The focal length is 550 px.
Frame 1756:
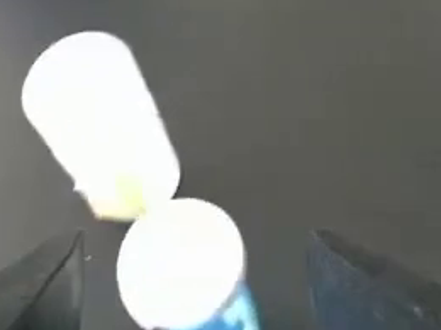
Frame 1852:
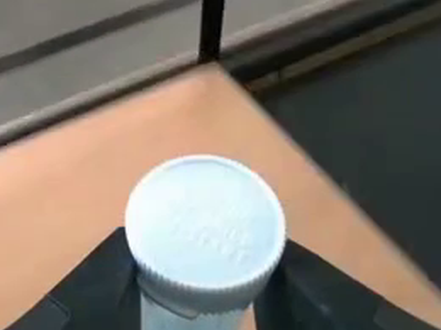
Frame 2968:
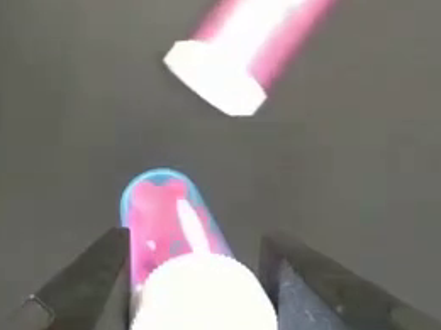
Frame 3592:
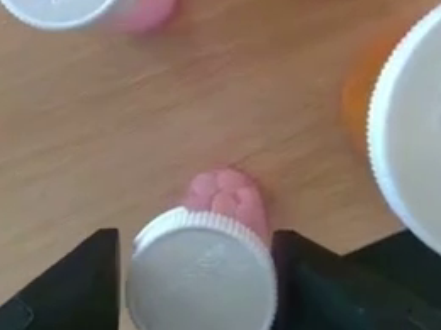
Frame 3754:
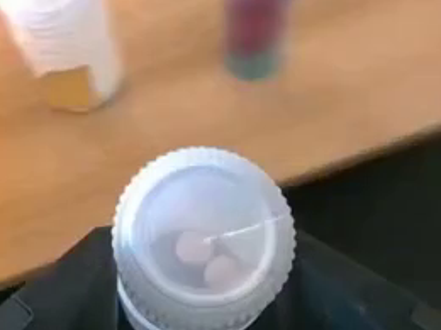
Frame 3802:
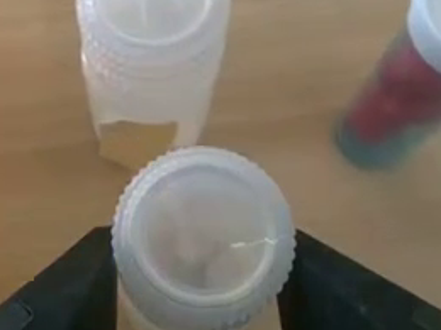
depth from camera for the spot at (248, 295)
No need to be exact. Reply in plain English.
Depth: 0.09 m.
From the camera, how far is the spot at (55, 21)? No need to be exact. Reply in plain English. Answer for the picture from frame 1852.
The depth is 1.67 m.
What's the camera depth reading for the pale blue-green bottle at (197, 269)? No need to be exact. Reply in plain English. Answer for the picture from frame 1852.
0.09 m or so.
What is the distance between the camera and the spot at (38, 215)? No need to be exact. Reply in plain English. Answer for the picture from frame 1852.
0.20 m, roughly.
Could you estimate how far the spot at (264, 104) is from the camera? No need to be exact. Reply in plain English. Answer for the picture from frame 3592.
Around 0.15 m.
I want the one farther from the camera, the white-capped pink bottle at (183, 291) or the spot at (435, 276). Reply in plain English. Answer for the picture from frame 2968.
Looks like the spot at (435, 276).
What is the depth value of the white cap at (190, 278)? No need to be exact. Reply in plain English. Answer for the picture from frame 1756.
Depth: 0.12 m.
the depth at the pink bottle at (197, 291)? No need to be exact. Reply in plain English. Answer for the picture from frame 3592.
About 0.10 m from the camera.
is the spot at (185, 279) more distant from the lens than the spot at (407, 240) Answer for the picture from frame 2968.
no
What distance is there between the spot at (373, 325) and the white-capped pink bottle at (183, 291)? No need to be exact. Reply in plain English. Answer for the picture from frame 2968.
~0.03 m
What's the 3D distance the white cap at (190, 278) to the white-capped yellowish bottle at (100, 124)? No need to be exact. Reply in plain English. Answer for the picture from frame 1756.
My estimate is 0.05 m.
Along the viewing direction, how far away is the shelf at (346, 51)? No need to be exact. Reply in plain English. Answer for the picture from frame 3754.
Depth: 0.23 m.
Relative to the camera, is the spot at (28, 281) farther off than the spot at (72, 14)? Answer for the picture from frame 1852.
no
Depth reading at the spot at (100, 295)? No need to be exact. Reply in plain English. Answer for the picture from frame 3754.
About 0.08 m.
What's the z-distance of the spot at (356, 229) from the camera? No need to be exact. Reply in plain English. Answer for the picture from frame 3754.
Roughly 0.25 m from the viewpoint.
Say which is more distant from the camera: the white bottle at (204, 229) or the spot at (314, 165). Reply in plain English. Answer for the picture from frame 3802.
The spot at (314, 165), it's more distant.
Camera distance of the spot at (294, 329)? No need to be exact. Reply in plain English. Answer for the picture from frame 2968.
I'd estimate 0.09 m.
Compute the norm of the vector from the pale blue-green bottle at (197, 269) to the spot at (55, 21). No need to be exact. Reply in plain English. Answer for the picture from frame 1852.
Around 1.73 m, point to point.
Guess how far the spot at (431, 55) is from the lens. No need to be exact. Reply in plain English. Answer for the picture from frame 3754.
I'd estimate 0.23 m.
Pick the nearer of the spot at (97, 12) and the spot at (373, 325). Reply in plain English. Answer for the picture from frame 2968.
The spot at (373, 325) is the nearer one.
